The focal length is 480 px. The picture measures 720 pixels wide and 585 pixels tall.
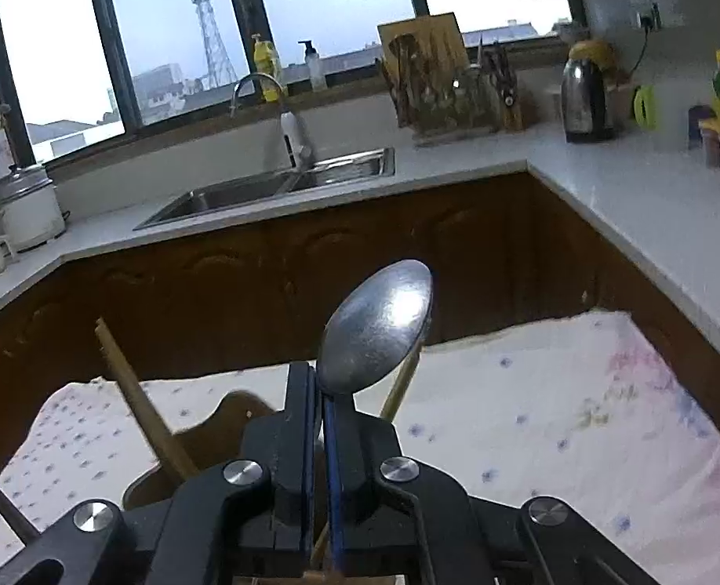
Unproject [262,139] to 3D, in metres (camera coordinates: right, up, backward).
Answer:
(-0.387, 0.611, -1.840)

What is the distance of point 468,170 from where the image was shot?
1.231m

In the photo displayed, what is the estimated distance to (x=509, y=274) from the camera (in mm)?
1372

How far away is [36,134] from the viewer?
6.427ft

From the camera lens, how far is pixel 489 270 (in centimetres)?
136.7

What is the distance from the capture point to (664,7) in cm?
105.2

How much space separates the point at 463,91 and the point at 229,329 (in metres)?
1.181

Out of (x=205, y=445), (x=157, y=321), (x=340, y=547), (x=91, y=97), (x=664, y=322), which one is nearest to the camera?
(x=340, y=547)

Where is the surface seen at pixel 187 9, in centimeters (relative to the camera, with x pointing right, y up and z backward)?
(-74.8, 125.4, -177.0)

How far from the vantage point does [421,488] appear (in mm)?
77

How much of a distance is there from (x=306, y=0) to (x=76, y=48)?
1.136m

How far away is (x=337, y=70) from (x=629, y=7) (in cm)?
121.5

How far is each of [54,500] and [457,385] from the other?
0.470 metres

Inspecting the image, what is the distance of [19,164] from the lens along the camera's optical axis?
194.0 cm

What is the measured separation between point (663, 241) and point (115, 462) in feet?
2.508

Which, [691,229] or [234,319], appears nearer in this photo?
[691,229]

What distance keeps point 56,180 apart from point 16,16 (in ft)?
3.073

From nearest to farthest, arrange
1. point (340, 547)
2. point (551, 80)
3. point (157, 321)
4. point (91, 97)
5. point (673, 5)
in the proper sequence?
1. point (340, 547)
2. point (673, 5)
3. point (157, 321)
4. point (551, 80)
5. point (91, 97)

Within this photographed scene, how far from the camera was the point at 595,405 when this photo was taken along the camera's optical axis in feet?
1.397

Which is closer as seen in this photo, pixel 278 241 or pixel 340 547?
pixel 340 547

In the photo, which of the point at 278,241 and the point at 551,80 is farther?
the point at 551,80

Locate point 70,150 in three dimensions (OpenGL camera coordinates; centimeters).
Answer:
(-143.1, 68.9, -200.4)

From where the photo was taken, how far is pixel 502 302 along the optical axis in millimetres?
1407
